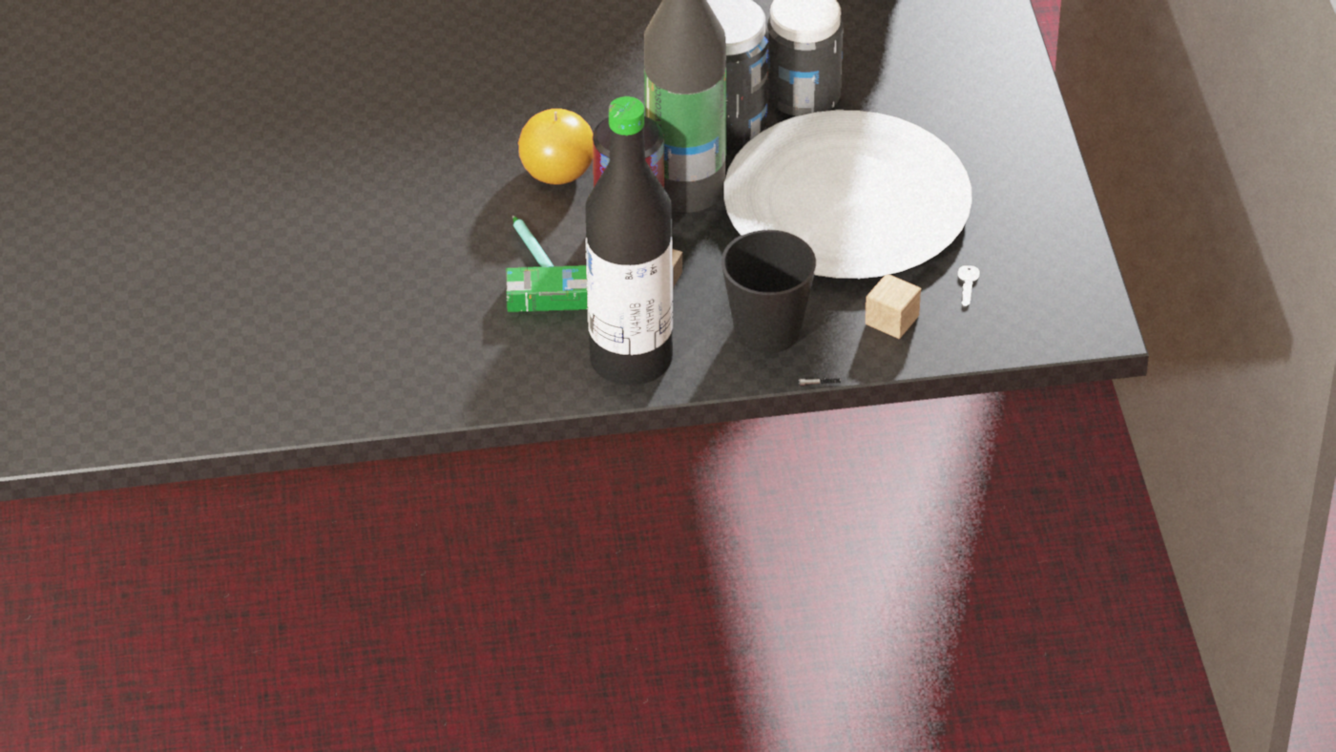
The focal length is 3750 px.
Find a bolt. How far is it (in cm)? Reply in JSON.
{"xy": [818, 381], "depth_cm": 340.7}
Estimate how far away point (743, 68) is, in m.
3.560
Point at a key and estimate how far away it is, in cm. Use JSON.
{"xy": [969, 279], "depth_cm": 350.2}
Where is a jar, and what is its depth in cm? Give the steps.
Location: (804, 55)
Endpoints: (768, 58), (841, 58)
Size in the image = 841 − 768 = 73 px
Actual size ≈ 7.0 cm
Distance = focal length × actual size / size in the image = 3750 × 7.0 / 73 = 359.6 cm
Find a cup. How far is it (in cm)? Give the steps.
Location: (768, 287)
Endpoints: (748, 349), (776, 230)
Size in the image = √((776 − 748)² + (349 − 230)²) = 122 px
Actual size ≈ 11.2 cm
Distance = focal length × actual size / size in the image = 3750 × 11.2 / 122 = 344.3 cm
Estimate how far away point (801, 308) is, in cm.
340.8
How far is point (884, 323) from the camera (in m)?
3.449
